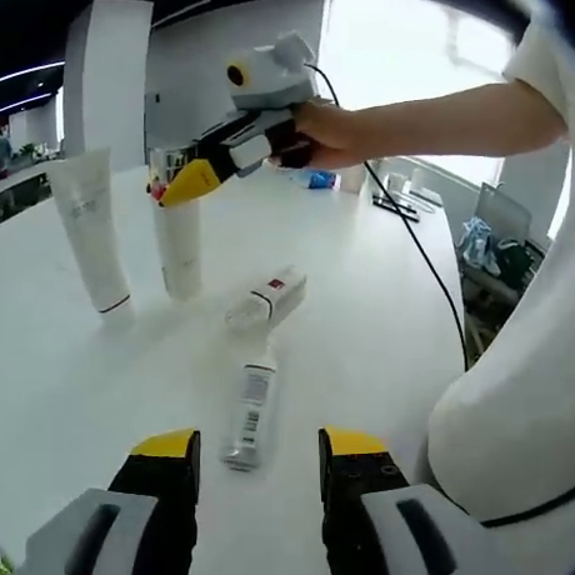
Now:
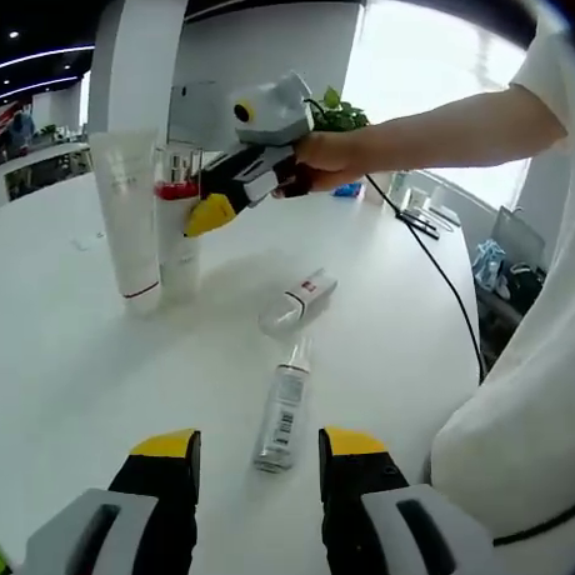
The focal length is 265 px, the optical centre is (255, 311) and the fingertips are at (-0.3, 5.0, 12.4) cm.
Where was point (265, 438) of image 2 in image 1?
[233, 437]
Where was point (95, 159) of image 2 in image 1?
[54, 187]
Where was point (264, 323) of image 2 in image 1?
[231, 324]
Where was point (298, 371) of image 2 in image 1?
[263, 370]
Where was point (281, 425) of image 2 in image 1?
[247, 424]
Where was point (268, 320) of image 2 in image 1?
[235, 322]
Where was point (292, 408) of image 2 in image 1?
[257, 407]
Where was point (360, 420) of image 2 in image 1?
[343, 415]
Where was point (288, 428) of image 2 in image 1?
[254, 426]
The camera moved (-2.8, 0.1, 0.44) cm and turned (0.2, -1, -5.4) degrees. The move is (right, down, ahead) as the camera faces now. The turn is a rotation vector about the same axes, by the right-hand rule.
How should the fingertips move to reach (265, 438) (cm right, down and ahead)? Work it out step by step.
In image 1: (233, 437)
Lens distortion: too large to triangulate
Estimated depth ≈ 16.4 cm
Right of the camera ≈ 0.7 cm
Down from the camera ≈ 8.6 cm
From the fingertips = (right, down, depth) − fingertips = (0.7, 8.6, 16.4) − (-0.3, 5.0, 12.4) = (1.0, 3.6, 4.0) cm
Between the fingers? no
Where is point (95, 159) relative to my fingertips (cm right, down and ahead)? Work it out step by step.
In image 1: (54, 187)
Lens distortion: too large to triangulate
Estimated depth ≈ 14.7 cm
Right of the camera ≈ -12.0 cm
Down from the camera ≈ -11.4 cm
From the fingertips = (right, down, depth) − fingertips = (-12.0, -11.4, 14.7) − (-0.3, 5.0, 12.4) = (-11.7, -16.4, 2.3) cm
Between the fingers? no
